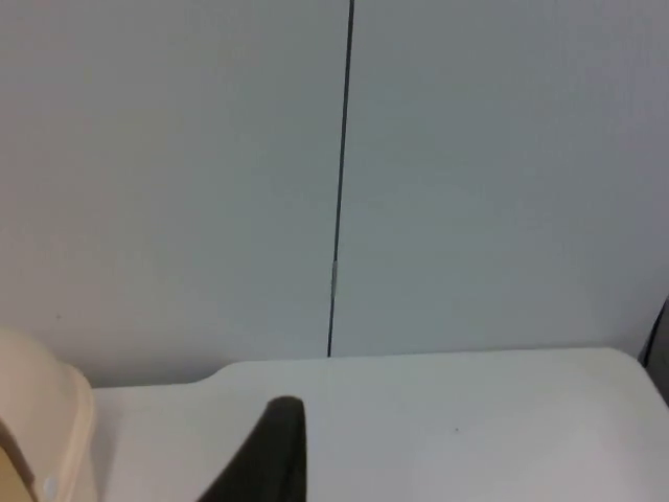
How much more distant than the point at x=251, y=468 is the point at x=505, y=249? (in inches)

22.7 inches

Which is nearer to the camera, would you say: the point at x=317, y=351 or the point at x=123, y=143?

the point at x=123, y=143

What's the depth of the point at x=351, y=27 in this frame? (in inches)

19.5 inches

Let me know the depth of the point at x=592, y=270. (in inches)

27.5 inches

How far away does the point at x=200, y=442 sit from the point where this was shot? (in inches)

25.5 inches

